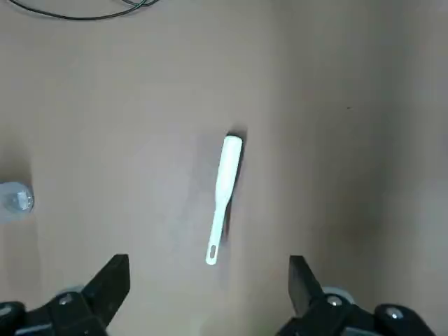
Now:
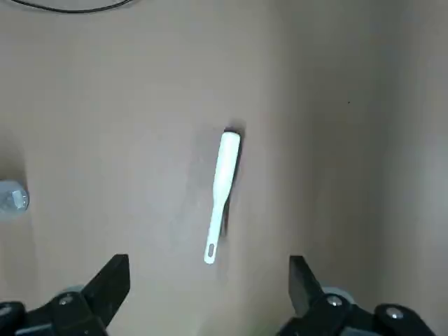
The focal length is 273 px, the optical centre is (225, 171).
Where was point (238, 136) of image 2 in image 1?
[240, 139]
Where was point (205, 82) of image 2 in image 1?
[208, 87]
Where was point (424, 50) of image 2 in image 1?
[420, 57]
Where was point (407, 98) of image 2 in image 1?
[404, 104]
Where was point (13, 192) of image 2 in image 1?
[18, 194]
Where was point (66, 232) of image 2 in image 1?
[69, 233]
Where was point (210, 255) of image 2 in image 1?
[212, 257]
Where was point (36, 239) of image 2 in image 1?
[39, 240]
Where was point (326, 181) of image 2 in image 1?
[326, 184]
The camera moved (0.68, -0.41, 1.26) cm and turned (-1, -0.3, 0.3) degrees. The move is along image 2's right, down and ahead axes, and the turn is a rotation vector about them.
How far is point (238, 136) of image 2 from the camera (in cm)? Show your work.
Same point in image 1: (240, 139)
Lens distortion: small
Corrected for the turn = (240, 139) rotated by (1, 0.3, -0.3) degrees = (241, 134)
Parallax in x = 241 - 238 = 3 px, too small to triangulate
Depth ≈ 58.1 cm
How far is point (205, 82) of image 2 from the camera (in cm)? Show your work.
Same point in image 1: (208, 87)
Lens distortion: small
Corrected for the turn = (208, 87) rotated by (1, 0.3, -0.3) degrees = (209, 82)
Parallax in x = 209 - 205 = 4 px, too small to triangulate
Depth ≈ 59.1 cm
